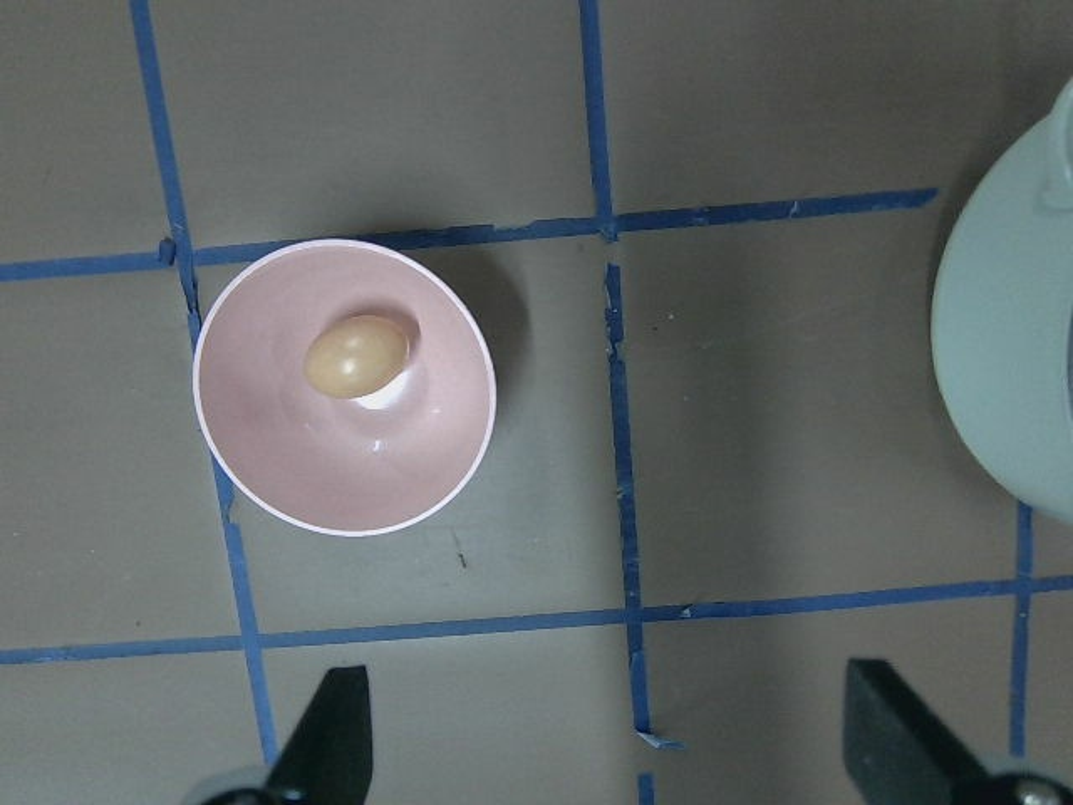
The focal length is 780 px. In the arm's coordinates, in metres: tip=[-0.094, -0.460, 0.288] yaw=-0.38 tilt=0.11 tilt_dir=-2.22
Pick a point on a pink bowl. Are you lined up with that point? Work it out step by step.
Pink bowl: at (366, 465)
Going straight down, the gripper lands at: (577, 399)
Gap right in the image ~ -0.117 m
Gap up in the image ~ -0.031 m
Image right, in the arm's axes = (cos(yaw), sin(yaw)) = (cos(-0.38), sin(-0.38)) = (0.929, -0.371)
Image up, in the arm's axes = (-sin(yaw), cos(yaw)) = (0.371, 0.929)
Move = gap right * image right + gap up * image up = -0.117 * (0.929, -0.371) + (-0.031) * (0.371, 0.929) = (-0.120, 0.015) m
New position = tip + move = (-0.094, -0.460) + (-0.120, 0.015) = (-0.214, -0.445) m
Distance to move = sqrt((-0.120)**2 + 0.015**2) = 0.121 m
Lined up (within 0.02 m)? 0.121 >= 0.02, so no
